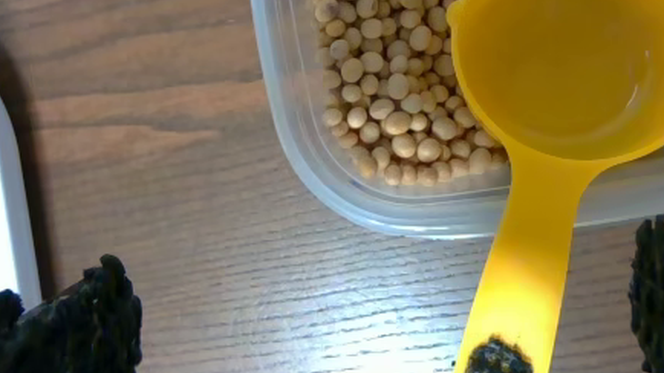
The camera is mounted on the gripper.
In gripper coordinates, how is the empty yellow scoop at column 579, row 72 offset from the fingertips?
62 millimetres right, 22 millimetres up, 67 millimetres forward.
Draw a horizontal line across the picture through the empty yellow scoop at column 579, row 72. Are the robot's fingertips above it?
Nope.
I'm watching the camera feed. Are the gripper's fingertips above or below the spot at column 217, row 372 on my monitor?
Above.
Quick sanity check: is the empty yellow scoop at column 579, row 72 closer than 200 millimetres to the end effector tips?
Yep.
